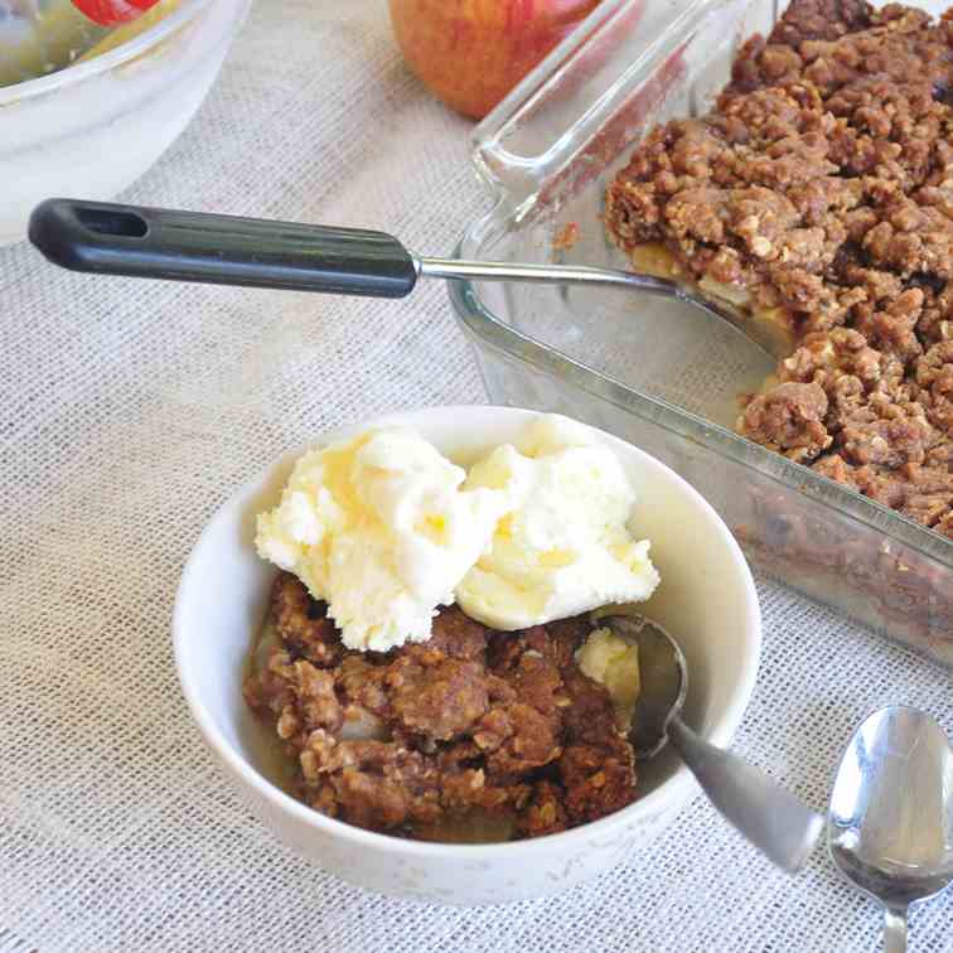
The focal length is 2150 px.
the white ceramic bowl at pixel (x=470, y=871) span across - 13.6cm
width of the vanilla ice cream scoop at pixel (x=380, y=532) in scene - 6.0cm
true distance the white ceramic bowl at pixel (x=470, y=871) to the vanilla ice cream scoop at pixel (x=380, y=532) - 8.5cm
